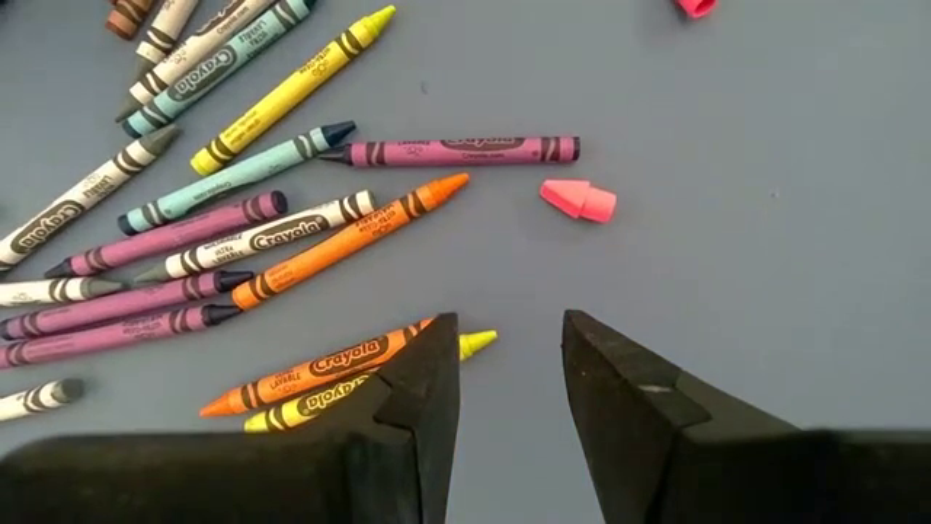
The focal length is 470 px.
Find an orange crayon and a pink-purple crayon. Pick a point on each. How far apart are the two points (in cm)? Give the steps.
Orange crayon: at (422, 201), depth ≈ 16.2 cm
Pink-purple crayon: at (259, 208), depth ≈ 16.6 cm
Gap across the image ≈ 5.8 cm
Depth gap = 16.6 - 16.2 = 0.4 cm
Total distance = √(gap across the image² + depth gap²) = √(5.8² + 0.4²) = 5.8 cm
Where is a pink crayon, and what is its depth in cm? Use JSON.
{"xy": [166, 325], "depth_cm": 16.4}
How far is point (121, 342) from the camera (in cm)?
16.6
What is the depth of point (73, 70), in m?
0.181
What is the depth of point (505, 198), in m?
0.167
